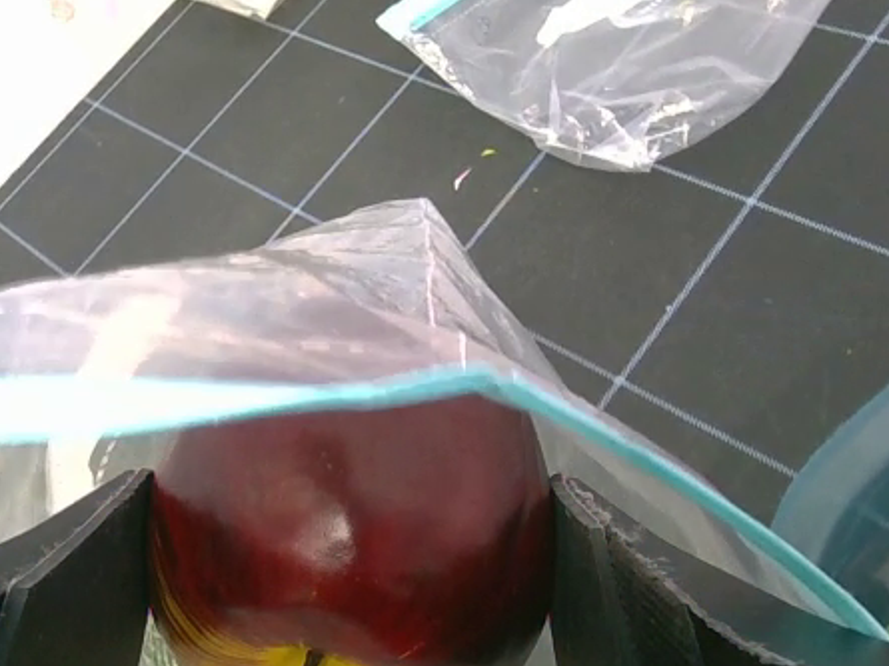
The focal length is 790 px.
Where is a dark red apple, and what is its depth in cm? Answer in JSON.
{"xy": [354, 559], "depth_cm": 11.1}
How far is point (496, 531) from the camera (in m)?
0.119
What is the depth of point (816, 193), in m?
0.351
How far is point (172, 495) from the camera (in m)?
0.128
